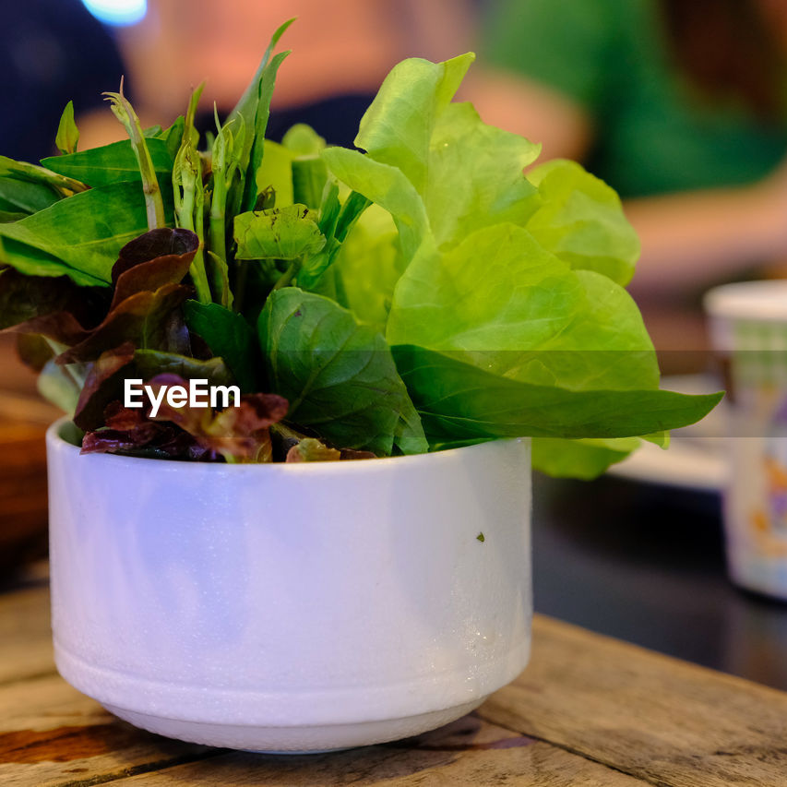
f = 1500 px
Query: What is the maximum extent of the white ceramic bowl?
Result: 10.4cm.
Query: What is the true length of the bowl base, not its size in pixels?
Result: 8.2cm.
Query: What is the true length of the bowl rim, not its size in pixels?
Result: 10.4cm.
